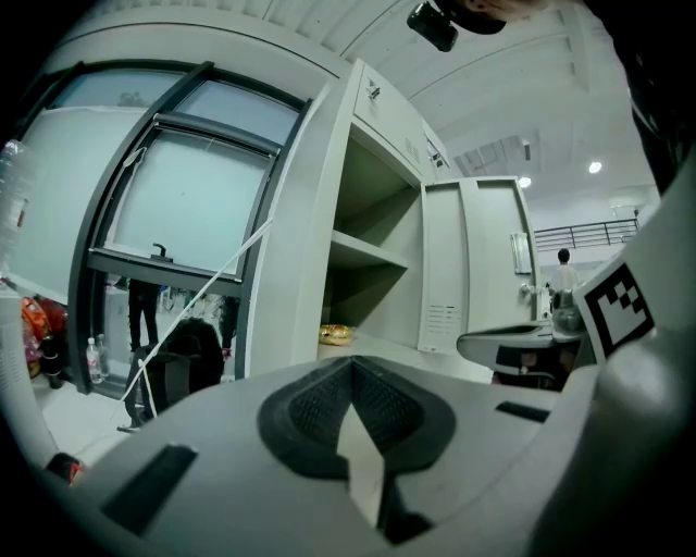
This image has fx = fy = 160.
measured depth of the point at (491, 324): 26.4 centimetres.
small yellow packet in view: True.
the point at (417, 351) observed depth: 31.9 centimetres.
